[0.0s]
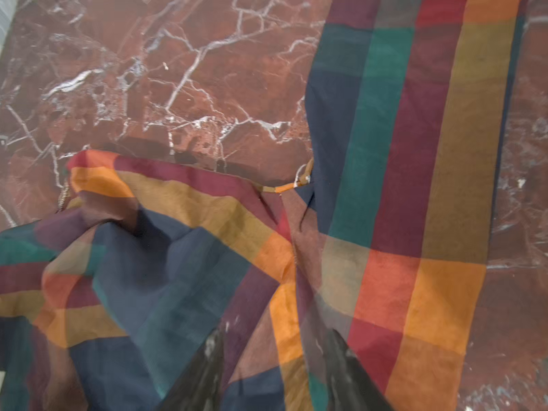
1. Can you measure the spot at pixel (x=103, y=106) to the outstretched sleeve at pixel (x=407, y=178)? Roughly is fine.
15 inches
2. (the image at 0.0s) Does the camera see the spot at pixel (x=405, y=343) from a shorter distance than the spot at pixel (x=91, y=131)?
Yes
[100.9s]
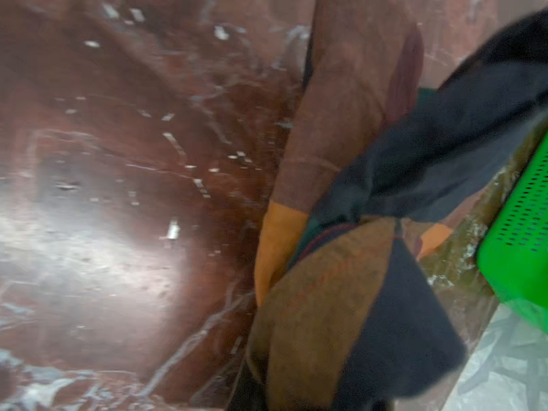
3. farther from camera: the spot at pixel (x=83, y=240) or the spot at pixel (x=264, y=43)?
The spot at pixel (x=264, y=43)
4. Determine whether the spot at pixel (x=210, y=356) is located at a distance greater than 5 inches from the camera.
Yes
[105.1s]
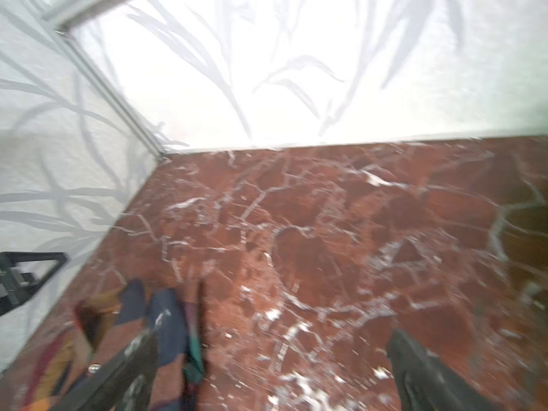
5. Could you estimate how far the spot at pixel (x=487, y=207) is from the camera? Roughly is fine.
14 inches
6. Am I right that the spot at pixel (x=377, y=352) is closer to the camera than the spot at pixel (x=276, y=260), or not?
Yes
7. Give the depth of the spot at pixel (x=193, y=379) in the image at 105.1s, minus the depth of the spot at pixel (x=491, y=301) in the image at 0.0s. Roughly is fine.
6 inches
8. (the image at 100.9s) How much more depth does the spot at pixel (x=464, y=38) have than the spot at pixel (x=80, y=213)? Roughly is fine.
4 inches
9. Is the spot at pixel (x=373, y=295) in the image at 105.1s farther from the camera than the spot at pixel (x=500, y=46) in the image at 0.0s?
Yes
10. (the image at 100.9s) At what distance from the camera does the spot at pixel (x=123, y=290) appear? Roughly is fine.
5 inches
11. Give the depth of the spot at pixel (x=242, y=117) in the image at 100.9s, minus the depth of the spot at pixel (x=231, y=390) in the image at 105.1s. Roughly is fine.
-7 inches
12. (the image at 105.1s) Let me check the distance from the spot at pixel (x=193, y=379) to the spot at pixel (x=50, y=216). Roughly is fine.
23 inches
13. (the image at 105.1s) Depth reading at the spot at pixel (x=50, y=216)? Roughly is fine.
23 inches
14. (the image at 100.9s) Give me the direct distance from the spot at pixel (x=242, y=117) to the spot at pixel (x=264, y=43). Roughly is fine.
2 inches
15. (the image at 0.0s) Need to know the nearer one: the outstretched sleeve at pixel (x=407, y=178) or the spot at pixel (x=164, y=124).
The outstretched sleeve at pixel (x=407, y=178)
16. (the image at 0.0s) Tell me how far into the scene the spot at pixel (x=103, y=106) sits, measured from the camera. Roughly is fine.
13 inches
